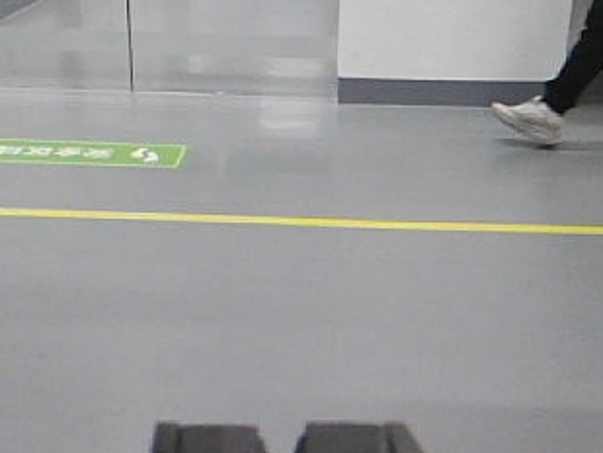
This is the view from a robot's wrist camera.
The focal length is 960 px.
depth at the surface at column 562, row 43: 401 centimeters
depth at the surface at column 59, row 329: 213 centimeters
depth at the surface at column 180, row 452: 11 centimeters
